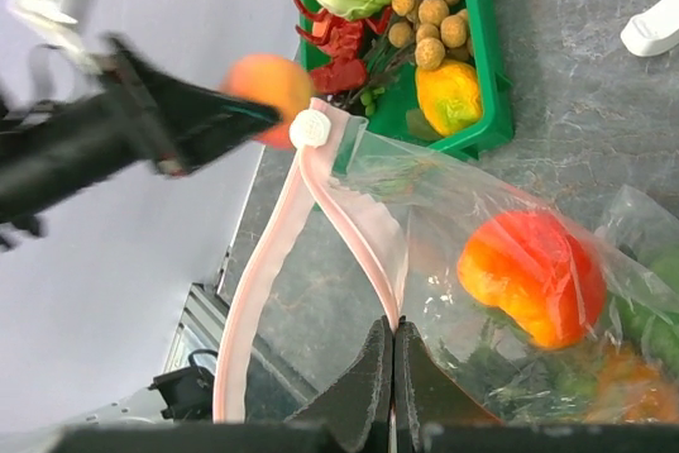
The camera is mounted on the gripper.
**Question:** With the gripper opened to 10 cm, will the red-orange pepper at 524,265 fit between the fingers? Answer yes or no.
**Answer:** yes

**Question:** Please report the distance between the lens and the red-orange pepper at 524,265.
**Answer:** about 25.7 cm

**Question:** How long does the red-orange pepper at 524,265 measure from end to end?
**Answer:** about 7.9 cm

